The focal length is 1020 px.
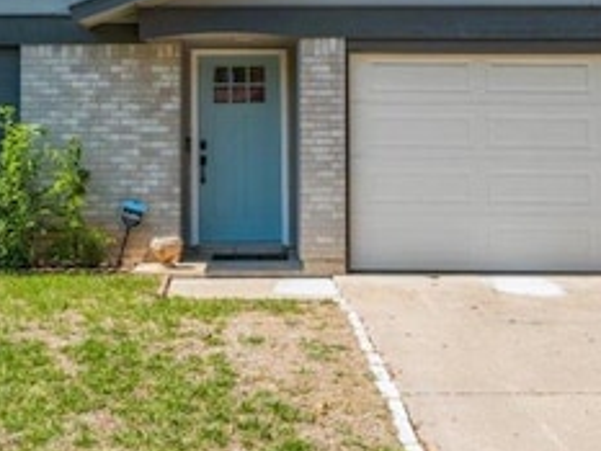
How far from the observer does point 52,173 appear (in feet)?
37.0

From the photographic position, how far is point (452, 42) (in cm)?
1081

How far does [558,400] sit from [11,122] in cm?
717

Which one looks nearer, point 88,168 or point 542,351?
point 542,351

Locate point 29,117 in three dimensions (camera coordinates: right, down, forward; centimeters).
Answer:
(-309, -123, 1137)

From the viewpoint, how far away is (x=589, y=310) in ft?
30.7

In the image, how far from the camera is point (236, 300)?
948 cm

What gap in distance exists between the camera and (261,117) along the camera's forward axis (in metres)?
12.0

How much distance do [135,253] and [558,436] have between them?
21.3 feet

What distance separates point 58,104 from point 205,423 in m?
6.45

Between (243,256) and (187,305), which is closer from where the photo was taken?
(187,305)

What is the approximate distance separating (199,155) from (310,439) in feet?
21.8

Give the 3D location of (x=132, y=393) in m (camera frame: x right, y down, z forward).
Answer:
(-1.04, 1.02, 6.39)

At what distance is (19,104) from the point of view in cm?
1141

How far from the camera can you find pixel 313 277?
424 inches

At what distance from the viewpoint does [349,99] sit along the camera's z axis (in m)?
10.9

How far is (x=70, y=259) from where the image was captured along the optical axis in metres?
11.2

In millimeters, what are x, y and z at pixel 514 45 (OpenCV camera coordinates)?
(2267, -1927, 10834)

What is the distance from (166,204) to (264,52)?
2.15m

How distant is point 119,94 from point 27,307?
3.40 m
